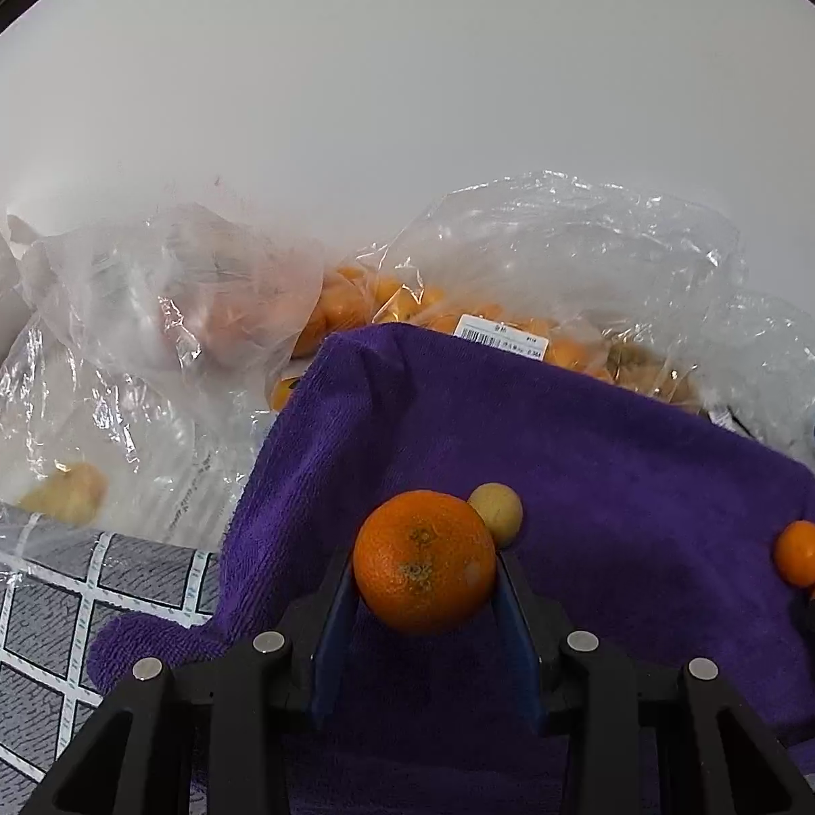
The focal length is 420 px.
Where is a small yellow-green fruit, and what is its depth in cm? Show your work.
Location: (497, 513)
Edge pixels: (483, 484), (517, 535)
Size in pixels = √((517 − 483)² + (535 − 484)²) = 61 px
Physical size ≈ 2.4 cm
Depth = focal length × physical size / size in pixels = 420 × 2.4 / 61 = 16.5 cm
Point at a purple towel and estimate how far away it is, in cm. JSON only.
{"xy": [600, 461], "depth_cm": 21.7}
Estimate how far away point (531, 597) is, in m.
0.09
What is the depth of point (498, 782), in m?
0.08
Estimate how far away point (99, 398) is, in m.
0.15
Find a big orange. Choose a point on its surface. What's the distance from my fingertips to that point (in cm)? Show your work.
Where the fingertips would meet: at (423, 564), depth ≈ 13.1 cm
Big orange: at (425, 563), depth ≈ 9.9 cm
Forward = object depth − fingertip depth = 9.9 − 13.1 = -3.2 cm
Right of the fingertips ≈ 0.0 cm
Down from the fingertips ≈ -0.9 cm
Straight-line distance = √(forward² + right² + down²) = √((-3.2)² + 0.0² + (-0.9)²) = 3.3 cm
